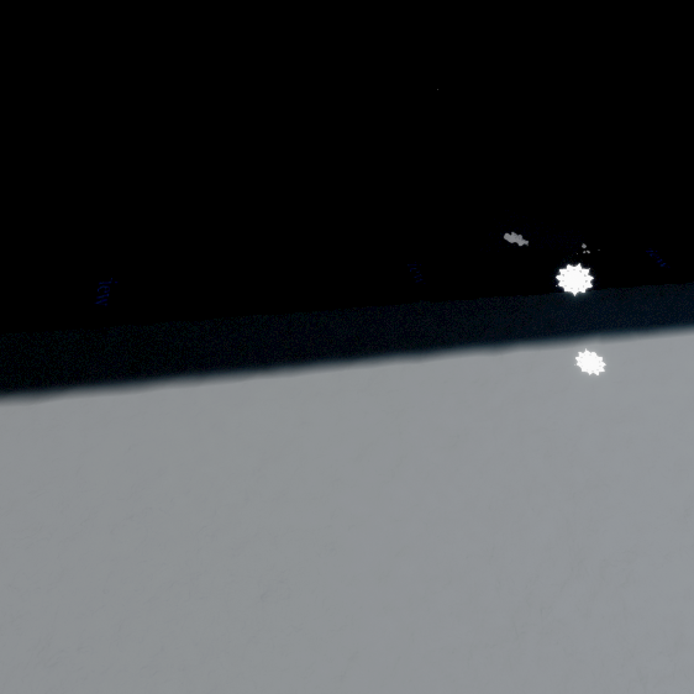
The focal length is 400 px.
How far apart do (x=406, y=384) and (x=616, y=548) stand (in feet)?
4.95

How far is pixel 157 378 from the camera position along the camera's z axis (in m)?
2.61

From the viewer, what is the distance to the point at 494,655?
191 centimetres

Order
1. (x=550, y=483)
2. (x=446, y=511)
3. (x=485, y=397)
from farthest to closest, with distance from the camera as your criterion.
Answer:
(x=485, y=397) → (x=550, y=483) → (x=446, y=511)

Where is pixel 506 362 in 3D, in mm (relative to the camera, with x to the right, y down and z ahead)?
(1211, 124, 3053)

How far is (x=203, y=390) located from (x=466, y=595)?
1.94 m

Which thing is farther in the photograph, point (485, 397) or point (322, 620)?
point (485, 397)

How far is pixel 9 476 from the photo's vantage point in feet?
6.99

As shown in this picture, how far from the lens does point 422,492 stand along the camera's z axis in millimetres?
2360

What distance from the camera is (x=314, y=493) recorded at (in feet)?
7.49

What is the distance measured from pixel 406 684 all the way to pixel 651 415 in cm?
244

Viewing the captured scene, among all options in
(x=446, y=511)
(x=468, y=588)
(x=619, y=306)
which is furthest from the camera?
(x=619, y=306)

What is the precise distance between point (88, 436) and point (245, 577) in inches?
49.5

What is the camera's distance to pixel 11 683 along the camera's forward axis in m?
1.63

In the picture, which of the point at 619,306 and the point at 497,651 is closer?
the point at 497,651

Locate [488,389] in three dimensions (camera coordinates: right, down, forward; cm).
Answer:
(101, 31, 288)

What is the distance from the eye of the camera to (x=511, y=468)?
252 centimetres

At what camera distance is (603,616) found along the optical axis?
2072 millimetres

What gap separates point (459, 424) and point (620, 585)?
3.83 ft

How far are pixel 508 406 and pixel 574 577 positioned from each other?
1.04 metres

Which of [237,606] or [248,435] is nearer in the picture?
[237,606]

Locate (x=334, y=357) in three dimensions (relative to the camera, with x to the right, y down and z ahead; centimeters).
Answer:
(-10, 8, 289)

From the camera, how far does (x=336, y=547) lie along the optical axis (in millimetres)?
2123
